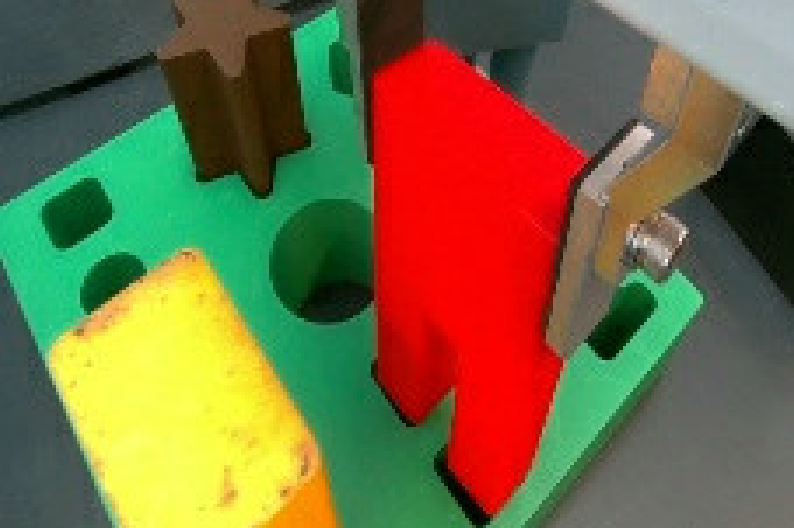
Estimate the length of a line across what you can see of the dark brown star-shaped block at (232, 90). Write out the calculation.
Actual span: about 5.1 cm
Edges: (176, 104), (295, 76)
Span in pixels = sqrt((295 - 176)^2 + (104 - 76)^2) = 122 px
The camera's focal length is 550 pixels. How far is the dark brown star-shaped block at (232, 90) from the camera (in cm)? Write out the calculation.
Distance = focal length * actual span / span in pixels = 550 * 5.1 / 122 = 23.0 cm
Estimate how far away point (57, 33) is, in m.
0.335
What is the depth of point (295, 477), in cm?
9.5
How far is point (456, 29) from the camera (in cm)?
20.0
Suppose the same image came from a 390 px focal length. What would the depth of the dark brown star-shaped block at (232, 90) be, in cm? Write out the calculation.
Distance = focal length * actual span / span in pixels = 390 * 5.1 / 122 = 16.3 cm
